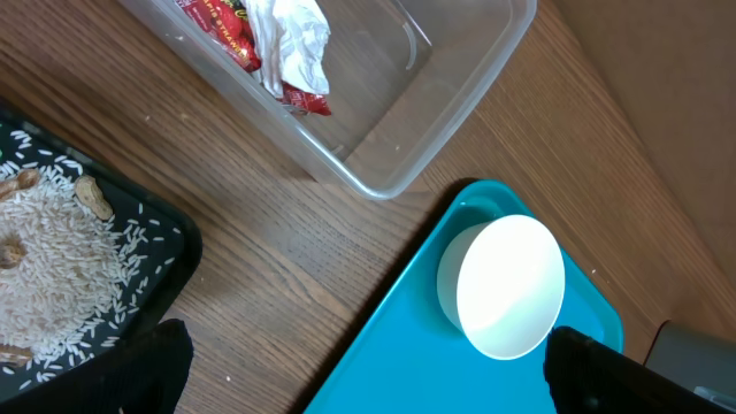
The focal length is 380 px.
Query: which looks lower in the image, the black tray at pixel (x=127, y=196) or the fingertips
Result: The fingertips are lower in the image.
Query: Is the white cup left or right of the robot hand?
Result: Hmm, right.
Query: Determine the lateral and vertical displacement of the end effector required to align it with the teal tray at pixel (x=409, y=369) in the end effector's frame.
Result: Jog 1.4 in to the right and 7.7 in down.
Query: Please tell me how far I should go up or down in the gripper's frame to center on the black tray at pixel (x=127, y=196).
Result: For the arm to point straight at the black tray at pixel (x=127, y=196), its up/down shift in the gripper's own frame is 0.8 in down.
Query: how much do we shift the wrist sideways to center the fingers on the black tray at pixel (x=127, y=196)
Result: Probably 5.8 in to the left.
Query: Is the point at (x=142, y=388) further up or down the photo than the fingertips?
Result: In the photo, the point at (x=142, y=388) appears further down.
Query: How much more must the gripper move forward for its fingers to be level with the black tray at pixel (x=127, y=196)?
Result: I'd say 5.4 in.
